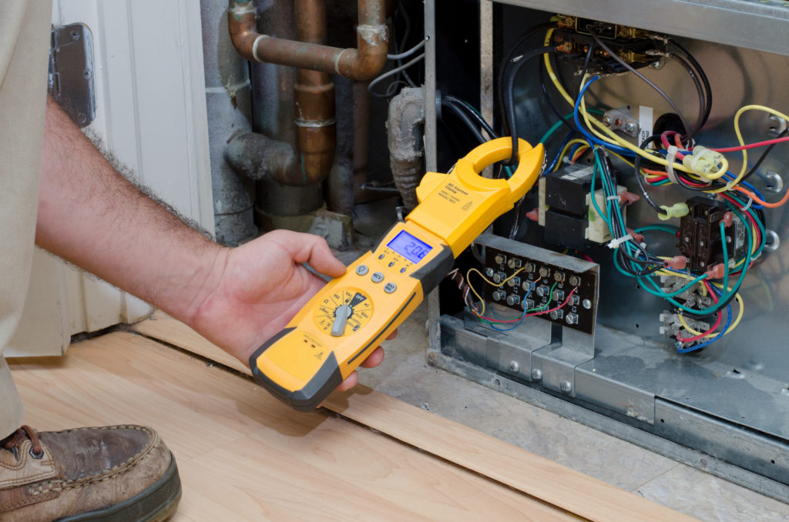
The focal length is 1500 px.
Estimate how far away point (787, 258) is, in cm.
157.3
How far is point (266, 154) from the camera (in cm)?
205.0
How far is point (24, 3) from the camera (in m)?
1.331
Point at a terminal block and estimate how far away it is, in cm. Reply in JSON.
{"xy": [543, 283], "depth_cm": 168.6}
